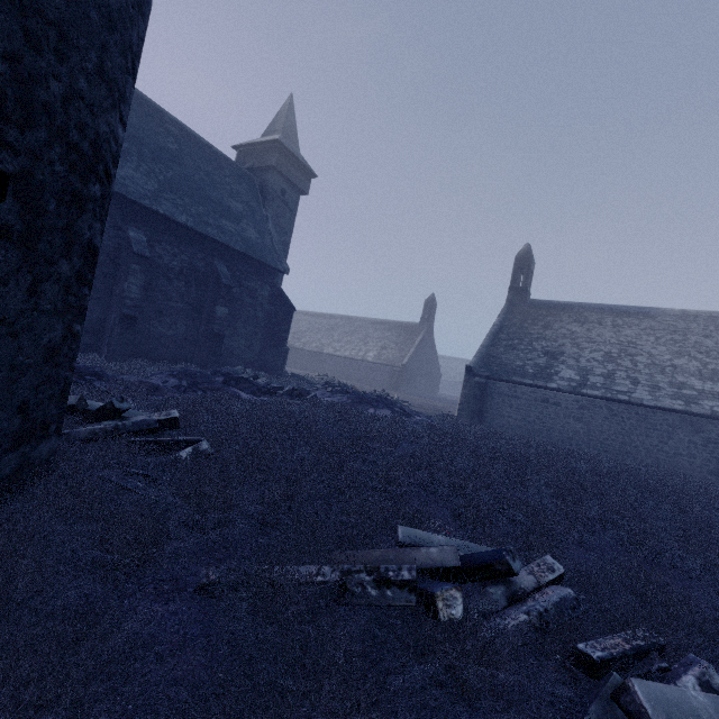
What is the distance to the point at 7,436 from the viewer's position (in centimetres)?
290

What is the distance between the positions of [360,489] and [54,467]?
3723 millimetres

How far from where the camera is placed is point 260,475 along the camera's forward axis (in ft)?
15.6

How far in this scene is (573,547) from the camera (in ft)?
16.4

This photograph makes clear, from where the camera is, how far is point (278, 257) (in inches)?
897

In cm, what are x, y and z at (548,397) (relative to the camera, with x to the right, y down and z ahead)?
(998, 198, 1895)

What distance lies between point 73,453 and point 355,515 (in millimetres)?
3444

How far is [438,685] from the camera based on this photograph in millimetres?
2193

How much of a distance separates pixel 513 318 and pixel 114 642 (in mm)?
25716

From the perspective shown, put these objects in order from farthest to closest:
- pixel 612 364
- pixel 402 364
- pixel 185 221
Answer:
1. pixel 402 364
2. pixel 612 364
3. pixel 185 221

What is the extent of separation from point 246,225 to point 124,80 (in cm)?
1914

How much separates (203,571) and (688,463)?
20.7 meters

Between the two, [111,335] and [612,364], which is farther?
[612,364]

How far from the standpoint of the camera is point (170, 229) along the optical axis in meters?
16.6

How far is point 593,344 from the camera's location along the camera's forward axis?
816 inches

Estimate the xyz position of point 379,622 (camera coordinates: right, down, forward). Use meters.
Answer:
(0.13, 1.78, 2.44)

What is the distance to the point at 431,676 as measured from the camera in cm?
221

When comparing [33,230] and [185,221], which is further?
[185,221]

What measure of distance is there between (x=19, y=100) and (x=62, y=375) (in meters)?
2.39

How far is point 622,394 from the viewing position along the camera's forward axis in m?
17.4

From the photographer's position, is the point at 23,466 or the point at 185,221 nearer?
the point at 23,466

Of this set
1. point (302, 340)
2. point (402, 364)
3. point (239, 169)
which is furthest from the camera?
point (302, 340)

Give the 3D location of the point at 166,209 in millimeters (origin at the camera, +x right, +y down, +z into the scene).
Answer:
(-8675, -6753, 16188)
